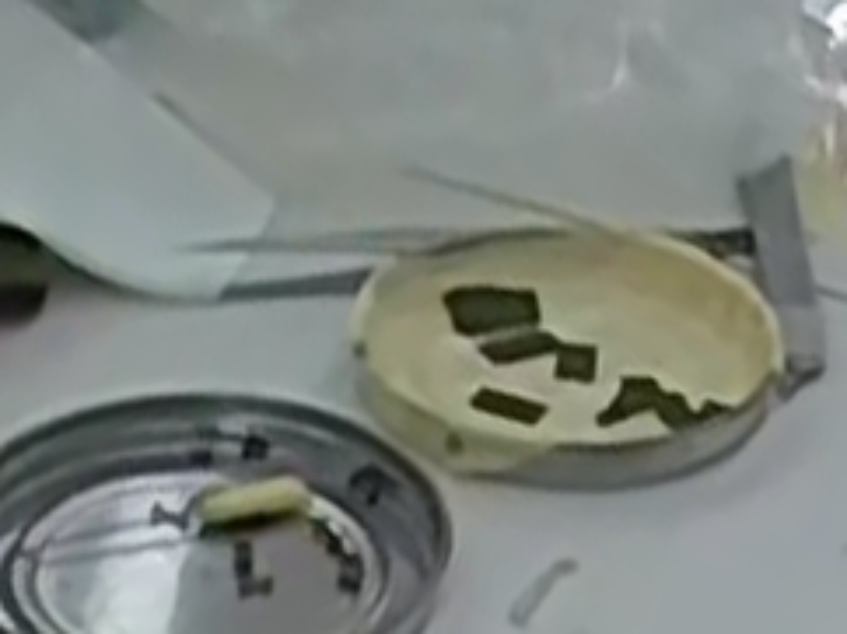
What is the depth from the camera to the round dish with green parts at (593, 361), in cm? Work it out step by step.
Opposite edges: (353, 359), (784, 359)
True size across the line of sight ≈ 8.2 cm
Size in the image = 784 - 353 = 431 px
Focal length ≈ 2520 px
Distance from the camera = focal length × true size / size in the image = 2520 × 8.2 / 431 = 47.9 cm
